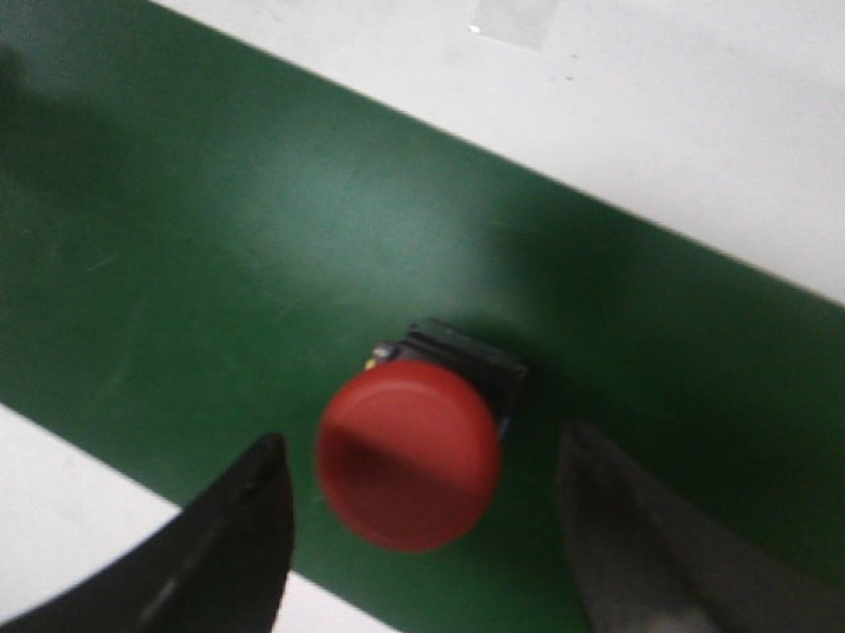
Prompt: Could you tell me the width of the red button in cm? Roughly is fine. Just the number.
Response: 4

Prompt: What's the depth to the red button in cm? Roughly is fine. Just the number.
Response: 12

